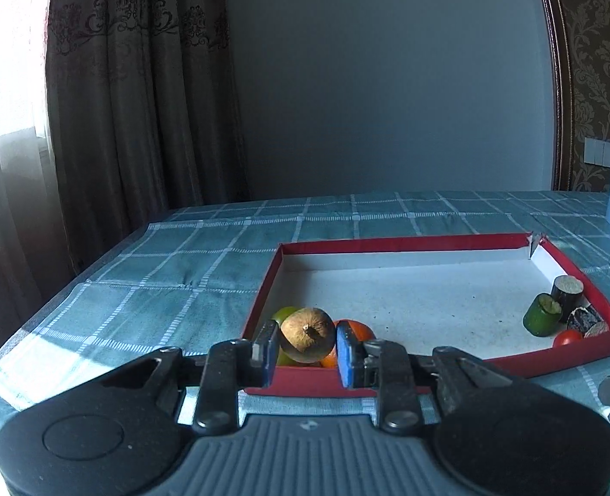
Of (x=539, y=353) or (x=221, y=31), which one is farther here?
(x=221, y=31)

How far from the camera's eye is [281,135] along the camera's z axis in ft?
4.16

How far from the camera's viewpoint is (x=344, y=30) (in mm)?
1022

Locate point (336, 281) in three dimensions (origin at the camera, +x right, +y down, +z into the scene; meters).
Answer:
(0.033, 0.035, 0.340)

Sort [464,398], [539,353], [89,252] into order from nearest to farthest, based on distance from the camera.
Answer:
[464,398]
[539,353]
[89,252]

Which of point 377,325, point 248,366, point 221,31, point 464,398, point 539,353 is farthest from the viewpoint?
point 221,31

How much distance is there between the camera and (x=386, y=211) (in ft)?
1.81

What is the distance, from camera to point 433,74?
988mm

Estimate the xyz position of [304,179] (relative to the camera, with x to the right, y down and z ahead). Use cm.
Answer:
(-0.4, -28.7, 131.9)

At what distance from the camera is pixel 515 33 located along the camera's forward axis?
2.535 feet

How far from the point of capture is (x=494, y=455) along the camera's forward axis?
43mm

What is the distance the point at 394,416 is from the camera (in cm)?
6.1

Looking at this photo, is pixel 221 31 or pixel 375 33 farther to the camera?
pixel 221 31

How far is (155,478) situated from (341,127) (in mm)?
1264

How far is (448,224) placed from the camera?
1.545 ft

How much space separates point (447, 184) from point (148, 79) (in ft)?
3.63

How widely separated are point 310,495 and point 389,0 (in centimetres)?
134.9

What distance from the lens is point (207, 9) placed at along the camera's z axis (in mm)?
990

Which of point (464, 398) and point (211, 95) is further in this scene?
point (211, 95)

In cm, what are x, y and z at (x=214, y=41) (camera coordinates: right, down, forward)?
(-37.8, -85.0, 108.8)

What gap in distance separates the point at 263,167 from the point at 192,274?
103.3cm

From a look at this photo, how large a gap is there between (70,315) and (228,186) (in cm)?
104.7

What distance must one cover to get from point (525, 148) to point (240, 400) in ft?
3.99
